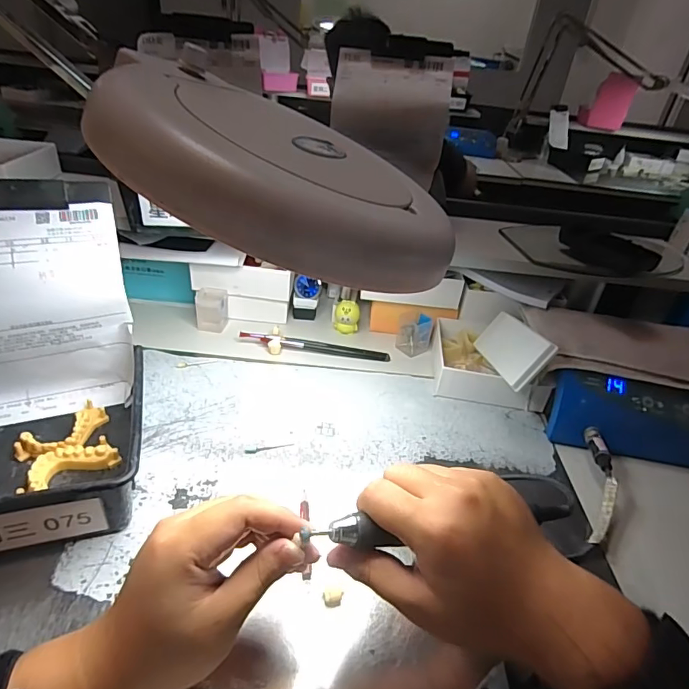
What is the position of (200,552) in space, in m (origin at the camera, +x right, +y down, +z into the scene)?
(-0.076, 0.109, 0.243)

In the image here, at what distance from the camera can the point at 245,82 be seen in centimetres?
60.9

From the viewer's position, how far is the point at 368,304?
647 millimetres

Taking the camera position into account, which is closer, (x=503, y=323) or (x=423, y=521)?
(x=423, y=521)

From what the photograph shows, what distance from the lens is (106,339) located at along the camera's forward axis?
45.3cm

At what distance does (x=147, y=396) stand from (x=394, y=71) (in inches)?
19.90

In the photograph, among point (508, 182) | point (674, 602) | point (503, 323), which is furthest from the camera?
point (508, 182)

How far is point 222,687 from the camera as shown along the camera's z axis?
11.24 inches

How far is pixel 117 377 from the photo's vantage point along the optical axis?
0.48 meters

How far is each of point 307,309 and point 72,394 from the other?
31.3cm

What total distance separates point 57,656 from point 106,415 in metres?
0.25

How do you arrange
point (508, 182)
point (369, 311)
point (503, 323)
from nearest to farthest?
point (503, 323) < point (369, 311) < point (508, 182)

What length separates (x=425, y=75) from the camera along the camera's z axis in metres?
0.60

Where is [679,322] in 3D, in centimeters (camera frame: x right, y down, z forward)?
(47.2, -3.1, 65.5)

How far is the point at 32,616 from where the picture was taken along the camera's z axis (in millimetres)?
309

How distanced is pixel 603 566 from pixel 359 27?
57.65 inches

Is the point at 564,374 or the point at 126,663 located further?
the point at 564,374

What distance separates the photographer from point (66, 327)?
430 millimetres

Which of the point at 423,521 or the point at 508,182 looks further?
the point at 508,182

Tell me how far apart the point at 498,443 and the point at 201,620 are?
0.35 metres

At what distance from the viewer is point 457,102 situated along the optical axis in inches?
75.71

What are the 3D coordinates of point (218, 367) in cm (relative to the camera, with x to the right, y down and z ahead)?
(-15.2, 2.8, 55.9)

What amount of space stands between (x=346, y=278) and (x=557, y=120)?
81.88 inches
